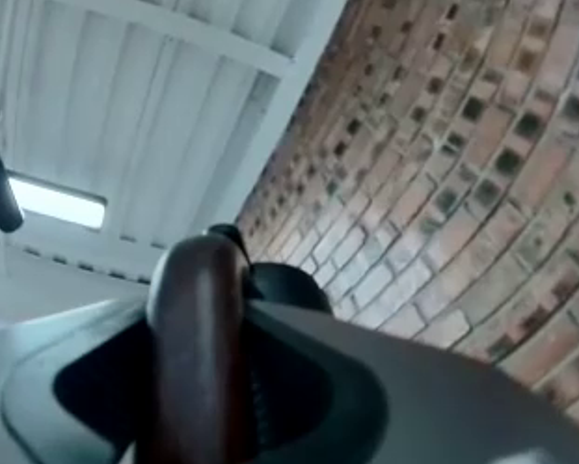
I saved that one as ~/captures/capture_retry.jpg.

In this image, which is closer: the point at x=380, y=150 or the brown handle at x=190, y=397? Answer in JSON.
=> {"value": "brown handle at x=190, y=397"}
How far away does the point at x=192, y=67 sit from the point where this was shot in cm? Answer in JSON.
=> {"value_cm": 121.6}
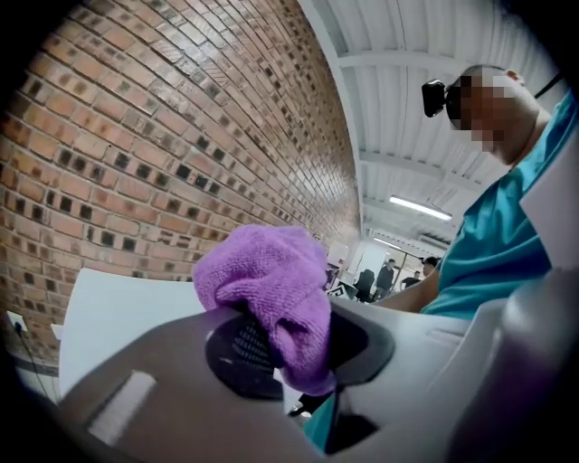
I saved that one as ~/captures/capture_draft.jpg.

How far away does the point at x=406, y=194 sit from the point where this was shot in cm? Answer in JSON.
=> {"value_cm": 232.2}
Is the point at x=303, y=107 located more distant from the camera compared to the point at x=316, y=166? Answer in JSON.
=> {"value": false}
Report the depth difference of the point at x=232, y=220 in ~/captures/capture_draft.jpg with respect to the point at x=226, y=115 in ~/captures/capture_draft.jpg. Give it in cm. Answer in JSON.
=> {"value_cm": 20.2}
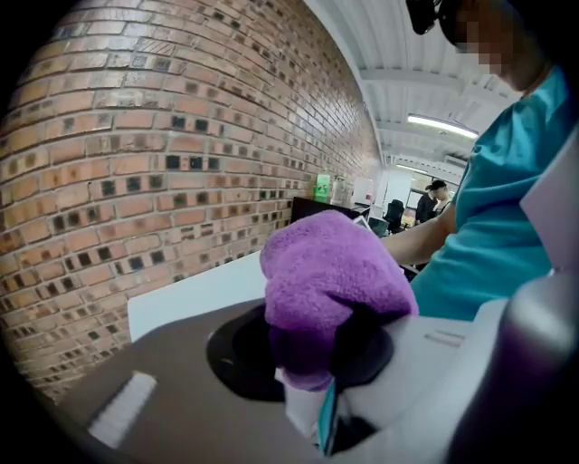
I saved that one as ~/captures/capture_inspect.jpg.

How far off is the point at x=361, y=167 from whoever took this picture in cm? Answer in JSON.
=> {"value_cm": 192.5}
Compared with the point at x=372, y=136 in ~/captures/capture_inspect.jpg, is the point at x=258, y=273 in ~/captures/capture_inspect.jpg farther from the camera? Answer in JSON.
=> {"value": false}
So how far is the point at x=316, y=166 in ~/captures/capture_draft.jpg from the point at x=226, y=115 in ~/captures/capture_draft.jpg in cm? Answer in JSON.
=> {"value_cm": 75.2}
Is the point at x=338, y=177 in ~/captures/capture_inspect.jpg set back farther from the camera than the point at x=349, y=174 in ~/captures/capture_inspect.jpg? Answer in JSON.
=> {"value": false}
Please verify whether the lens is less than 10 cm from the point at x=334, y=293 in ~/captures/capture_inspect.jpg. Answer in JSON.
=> {"value": true}
